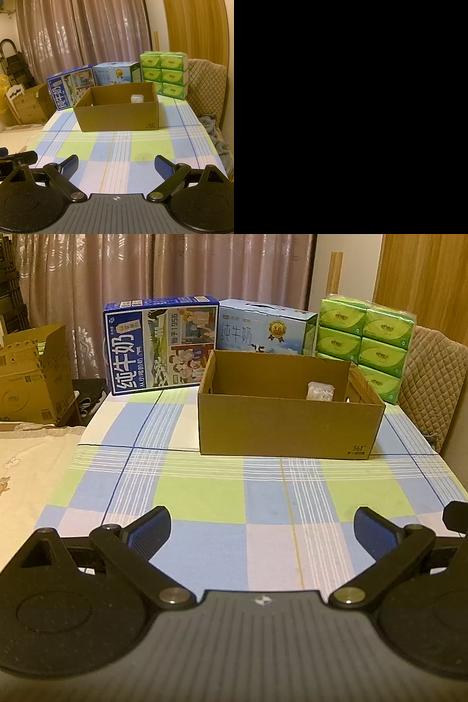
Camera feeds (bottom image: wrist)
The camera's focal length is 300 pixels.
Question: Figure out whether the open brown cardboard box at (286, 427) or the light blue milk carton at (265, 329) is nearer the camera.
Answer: The open brown cardboard box

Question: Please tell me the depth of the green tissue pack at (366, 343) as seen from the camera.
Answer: ~742 mm

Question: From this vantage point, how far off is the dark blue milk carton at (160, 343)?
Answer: ~661 mm

